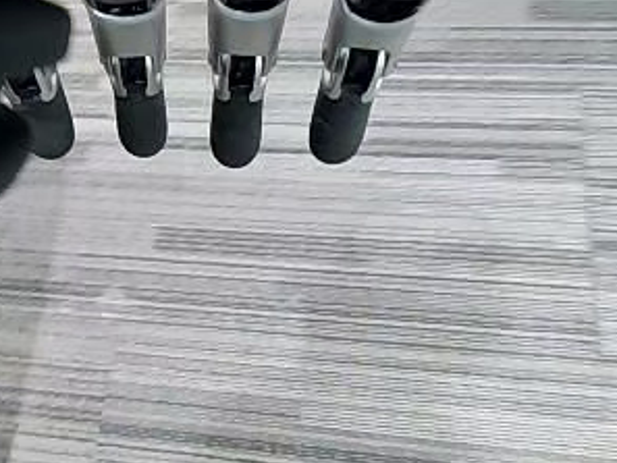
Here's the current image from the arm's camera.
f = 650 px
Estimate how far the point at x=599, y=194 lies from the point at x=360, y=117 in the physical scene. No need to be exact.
60 cm.
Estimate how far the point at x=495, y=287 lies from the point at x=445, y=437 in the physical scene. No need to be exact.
15 cm.
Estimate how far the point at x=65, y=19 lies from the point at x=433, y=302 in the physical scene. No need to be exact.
60 cm.
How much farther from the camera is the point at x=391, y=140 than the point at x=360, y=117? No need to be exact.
56 cm.
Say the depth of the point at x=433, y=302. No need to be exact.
65 cm.
